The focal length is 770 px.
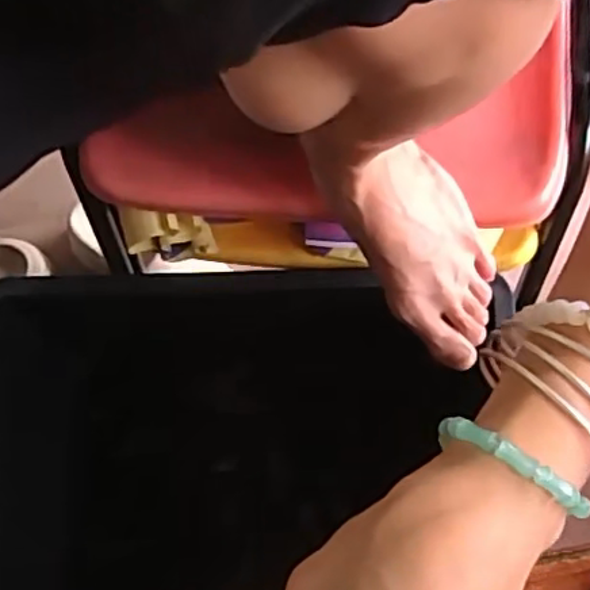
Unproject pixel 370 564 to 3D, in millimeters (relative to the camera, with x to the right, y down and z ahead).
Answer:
(21, 76, 209)

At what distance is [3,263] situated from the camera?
89.7cm

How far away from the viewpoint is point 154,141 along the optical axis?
21.35 inches

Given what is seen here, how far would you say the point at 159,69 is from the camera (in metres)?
0.54

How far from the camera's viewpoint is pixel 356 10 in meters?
0.18

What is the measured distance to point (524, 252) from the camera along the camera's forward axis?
0.61 metres

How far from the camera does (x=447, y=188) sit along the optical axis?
1.693 feet

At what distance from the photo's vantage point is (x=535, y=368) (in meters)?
0.24

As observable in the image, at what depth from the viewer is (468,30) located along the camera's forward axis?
207 millimetres

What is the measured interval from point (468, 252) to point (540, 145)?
8.9 cm

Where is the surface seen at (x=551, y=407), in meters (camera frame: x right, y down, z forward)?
(0.079, 0.035, 0.232)

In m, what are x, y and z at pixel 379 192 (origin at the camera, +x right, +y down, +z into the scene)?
(0.053, -0.060, 0.486)

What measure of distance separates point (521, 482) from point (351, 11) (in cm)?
13.7

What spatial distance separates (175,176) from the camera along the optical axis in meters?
0.55
